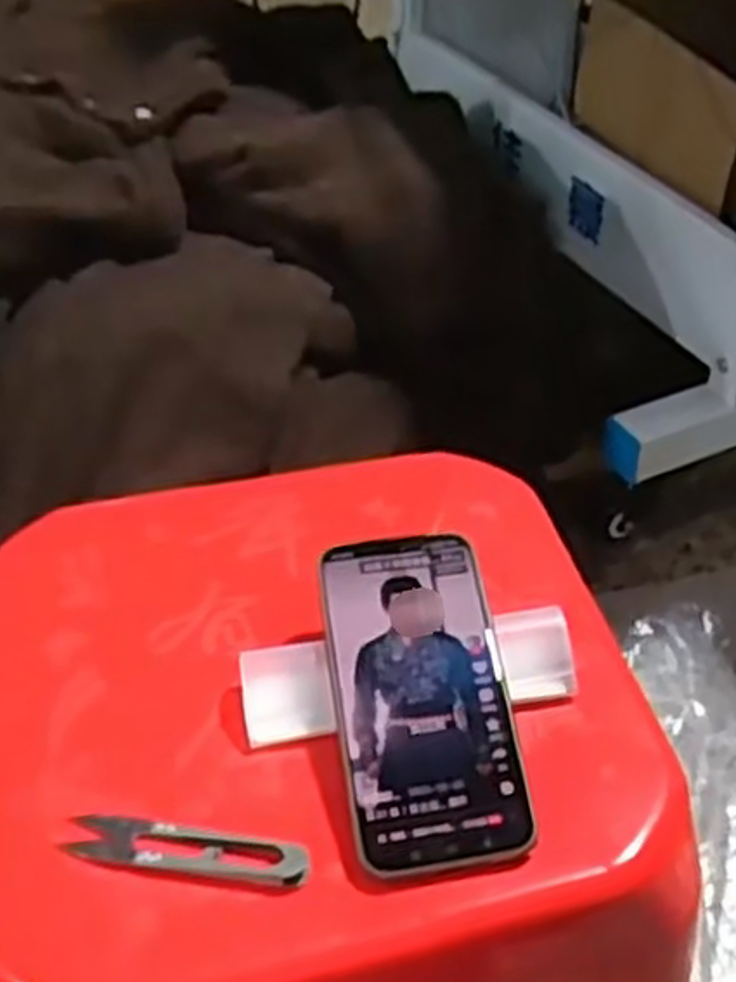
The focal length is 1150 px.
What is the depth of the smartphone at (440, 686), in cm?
50.8
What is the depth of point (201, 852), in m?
0.462
